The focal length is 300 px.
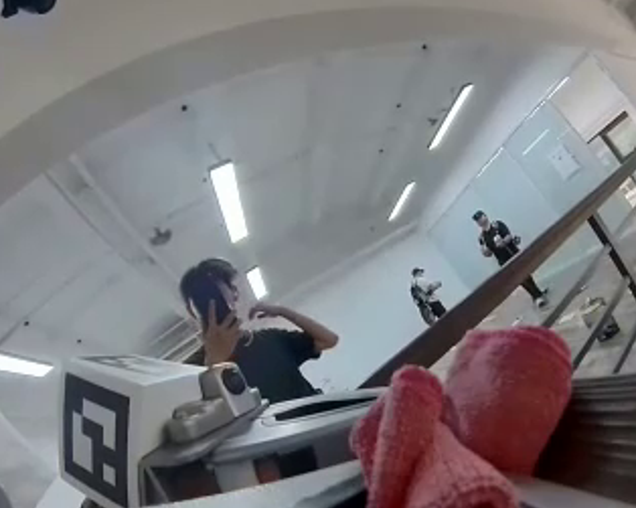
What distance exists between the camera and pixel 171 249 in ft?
13.826

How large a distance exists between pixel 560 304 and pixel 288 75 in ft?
10.770

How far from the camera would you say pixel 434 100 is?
4.447 meters

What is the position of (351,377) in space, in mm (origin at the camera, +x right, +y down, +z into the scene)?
(508, 2141, 5082)

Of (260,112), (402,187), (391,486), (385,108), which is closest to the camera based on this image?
(391,486)

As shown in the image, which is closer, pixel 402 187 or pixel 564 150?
pixel 564 150

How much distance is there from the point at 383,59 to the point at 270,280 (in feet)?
13.171

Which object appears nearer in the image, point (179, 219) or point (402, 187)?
point (179, 219)

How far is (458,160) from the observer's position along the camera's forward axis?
5.303 m

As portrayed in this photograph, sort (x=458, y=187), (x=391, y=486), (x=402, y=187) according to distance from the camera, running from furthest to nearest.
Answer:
(x=402, y=187), (x=458, y=187), (x=391, y=486)

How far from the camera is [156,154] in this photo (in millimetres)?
3036

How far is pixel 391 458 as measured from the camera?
65 millimetres

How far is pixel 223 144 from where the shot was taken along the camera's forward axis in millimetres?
3446

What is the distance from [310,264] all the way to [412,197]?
2.629m

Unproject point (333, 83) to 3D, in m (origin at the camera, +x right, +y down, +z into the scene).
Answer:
(0.088, -1.973, 3.517)

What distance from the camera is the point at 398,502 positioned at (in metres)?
0.061

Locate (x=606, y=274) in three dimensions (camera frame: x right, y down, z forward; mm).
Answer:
(3102, 88, 2393)

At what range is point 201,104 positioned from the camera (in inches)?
113.79

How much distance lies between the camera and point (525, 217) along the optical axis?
432.6 cm

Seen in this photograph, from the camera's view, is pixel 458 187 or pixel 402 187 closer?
pixel 458 187

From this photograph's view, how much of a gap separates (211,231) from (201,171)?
111.2 centimetres

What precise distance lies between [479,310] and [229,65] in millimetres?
1173

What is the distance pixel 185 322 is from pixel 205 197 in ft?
8.706
